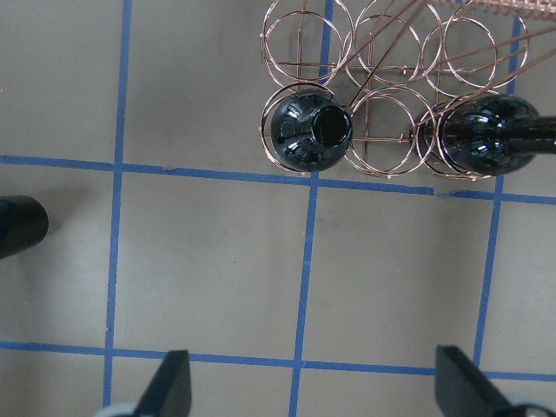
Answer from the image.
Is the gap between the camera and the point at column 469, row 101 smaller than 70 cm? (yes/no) Yes
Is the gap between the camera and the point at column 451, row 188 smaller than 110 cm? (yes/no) Yes
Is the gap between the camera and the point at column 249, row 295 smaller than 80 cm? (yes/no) Yes
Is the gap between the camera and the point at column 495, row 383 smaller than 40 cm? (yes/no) No
